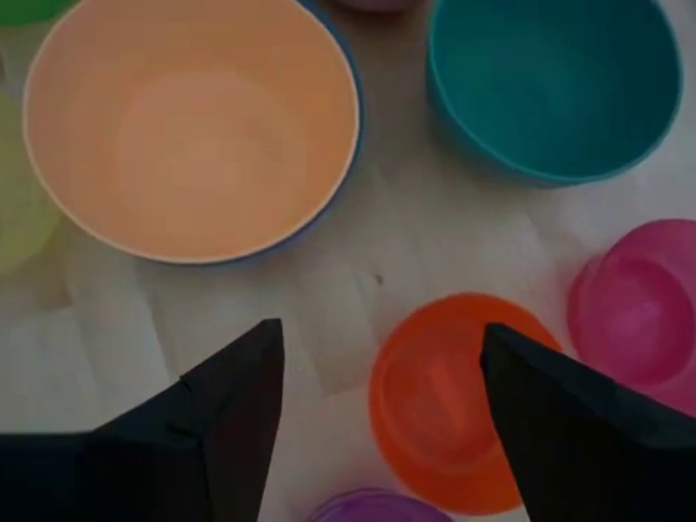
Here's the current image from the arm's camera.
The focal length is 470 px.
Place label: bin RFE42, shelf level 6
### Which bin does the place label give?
The label gives bin RFE42.

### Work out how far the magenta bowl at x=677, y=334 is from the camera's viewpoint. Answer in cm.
33.0

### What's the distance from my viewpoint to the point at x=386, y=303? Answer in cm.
31.3

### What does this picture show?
Several colourful bowls and cups sit on a pale surface, with two dark gripper fingers reaching in from the bottom.

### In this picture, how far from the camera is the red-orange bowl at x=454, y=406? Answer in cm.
30.7

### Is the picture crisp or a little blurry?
A little blurry.

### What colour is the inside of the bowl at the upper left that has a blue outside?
The inside of that bowl is a pale orange or peach colour.

